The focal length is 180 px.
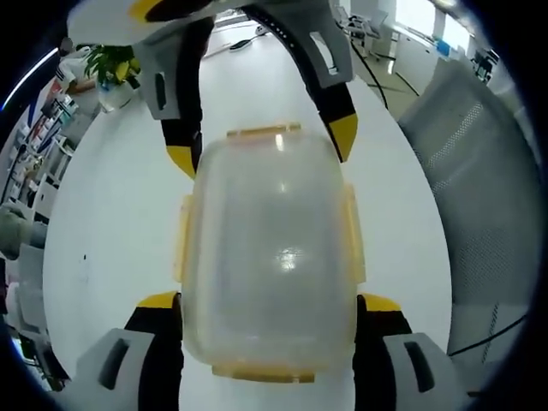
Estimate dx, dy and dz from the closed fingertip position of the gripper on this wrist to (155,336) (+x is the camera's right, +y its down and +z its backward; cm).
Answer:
(-4.8, 0.3, 7.3)

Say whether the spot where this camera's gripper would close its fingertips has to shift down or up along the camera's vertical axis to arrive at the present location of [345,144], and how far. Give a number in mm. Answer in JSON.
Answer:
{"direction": "up", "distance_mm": 96}

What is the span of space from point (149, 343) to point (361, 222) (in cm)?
19.6

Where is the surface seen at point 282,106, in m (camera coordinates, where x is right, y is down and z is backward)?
(0.016, -0.168, -0.256)

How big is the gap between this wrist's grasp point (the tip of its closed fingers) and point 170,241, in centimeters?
13.9

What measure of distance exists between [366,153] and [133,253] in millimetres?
343

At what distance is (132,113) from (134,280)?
0.518m

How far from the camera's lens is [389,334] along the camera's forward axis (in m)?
0.053

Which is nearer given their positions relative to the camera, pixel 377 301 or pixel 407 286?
pixel 377 301

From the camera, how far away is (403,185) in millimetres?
180

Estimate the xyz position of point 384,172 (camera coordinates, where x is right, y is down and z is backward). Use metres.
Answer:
(0.140, -0.048, -0.190)

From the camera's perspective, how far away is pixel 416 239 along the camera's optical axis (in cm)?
15.5

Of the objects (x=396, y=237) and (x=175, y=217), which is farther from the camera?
(x=175, y=217)

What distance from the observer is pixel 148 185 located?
0.769 ft

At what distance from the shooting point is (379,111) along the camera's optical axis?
233 millimetres

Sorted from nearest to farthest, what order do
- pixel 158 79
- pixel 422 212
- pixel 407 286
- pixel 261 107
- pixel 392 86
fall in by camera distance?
1. pixel 158 79
2. pixel 407 286
3. pixel 422 212
4. pixel 261 107
5. pixel 392 86

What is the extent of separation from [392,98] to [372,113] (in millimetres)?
1593

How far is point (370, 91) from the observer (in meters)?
0.259

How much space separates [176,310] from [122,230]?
0.229m

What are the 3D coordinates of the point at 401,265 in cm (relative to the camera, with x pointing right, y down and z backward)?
(13.5, 5.6, -14.8)

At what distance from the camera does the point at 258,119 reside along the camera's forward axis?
25.0 cm

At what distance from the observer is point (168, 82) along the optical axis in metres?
0.073

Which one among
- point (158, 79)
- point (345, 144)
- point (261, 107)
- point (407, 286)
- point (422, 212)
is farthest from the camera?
point (261, 107)

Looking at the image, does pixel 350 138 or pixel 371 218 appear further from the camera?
pixel 371 218

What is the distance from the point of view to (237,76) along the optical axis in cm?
32.7

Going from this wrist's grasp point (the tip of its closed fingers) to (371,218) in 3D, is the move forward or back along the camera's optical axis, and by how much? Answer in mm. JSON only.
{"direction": "forward", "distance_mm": 48}

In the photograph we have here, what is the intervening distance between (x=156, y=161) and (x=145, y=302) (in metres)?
0.256
